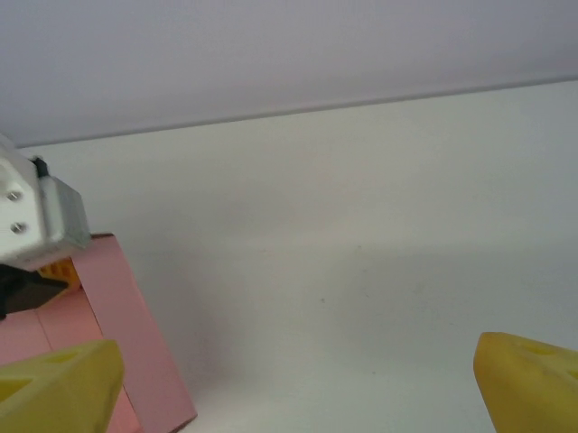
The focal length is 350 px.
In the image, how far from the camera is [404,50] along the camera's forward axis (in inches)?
19.43

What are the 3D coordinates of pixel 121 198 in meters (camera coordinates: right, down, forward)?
(-0.257, -0.028, 0.533)

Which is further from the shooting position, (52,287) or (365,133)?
(365,133)

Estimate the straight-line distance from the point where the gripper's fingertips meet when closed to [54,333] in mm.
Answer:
215

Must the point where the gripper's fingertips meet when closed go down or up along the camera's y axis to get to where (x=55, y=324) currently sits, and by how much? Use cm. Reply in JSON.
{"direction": "down", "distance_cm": 3.7}

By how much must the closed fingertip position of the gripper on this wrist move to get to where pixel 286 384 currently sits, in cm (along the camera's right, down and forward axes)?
(-0.5, 11.4, 21.7)

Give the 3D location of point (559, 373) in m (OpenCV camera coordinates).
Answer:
(0.052, 0.031, 0.068)

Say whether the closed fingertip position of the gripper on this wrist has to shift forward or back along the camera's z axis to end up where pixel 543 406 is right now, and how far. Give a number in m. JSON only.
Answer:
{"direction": "back", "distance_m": 0.024}

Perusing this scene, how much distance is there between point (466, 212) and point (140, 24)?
0.51 meters

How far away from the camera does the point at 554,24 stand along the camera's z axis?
444 mm

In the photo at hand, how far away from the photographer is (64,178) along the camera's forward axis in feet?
1.98

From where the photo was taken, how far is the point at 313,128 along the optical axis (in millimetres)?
534

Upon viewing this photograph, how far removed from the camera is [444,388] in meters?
0.28

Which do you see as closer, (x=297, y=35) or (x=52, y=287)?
(x=52, y=287)

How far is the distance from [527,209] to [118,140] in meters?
0.64

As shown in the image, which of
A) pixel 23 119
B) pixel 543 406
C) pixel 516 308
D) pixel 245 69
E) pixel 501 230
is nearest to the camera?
pixel 543 406

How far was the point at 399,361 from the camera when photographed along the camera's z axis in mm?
302

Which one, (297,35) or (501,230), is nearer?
(501,230)

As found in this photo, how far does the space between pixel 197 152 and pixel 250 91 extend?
0.13 metres

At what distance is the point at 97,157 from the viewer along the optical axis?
623 millimetres

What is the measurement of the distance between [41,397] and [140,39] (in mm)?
580

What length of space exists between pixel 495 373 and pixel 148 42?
602mm

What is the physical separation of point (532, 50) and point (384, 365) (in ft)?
1.52

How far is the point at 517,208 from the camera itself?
371 mm

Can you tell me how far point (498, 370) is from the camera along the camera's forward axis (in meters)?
0.08

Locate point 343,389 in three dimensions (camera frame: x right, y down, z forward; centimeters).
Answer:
(4.5, 14.7, 29.8)

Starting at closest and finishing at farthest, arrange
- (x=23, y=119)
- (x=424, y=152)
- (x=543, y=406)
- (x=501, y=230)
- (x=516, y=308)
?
(x=543, y=406) → (x=516, y=308) → (x=501, y=230) → (x=424, y=152) → (x=23, y=119)
